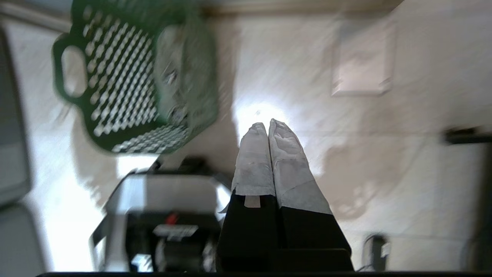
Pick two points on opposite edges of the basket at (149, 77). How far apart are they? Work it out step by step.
Real size ≈ 43.0 cm
Edge pixels: (53, 77), (216, 77)
Size in the image = 216 - 53 = 163 px
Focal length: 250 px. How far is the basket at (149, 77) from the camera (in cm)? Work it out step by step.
Distance = focal length · real size / size in the image = 250 · 43.0 / 163 = 66.0 cm
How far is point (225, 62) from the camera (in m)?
0.819
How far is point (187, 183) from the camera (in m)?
0.637
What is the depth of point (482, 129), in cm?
69.7
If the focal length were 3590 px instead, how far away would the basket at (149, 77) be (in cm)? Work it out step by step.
Distance = focal length · real size / size in the image = 3590 · 43.0 / 163 = 947.1 cm
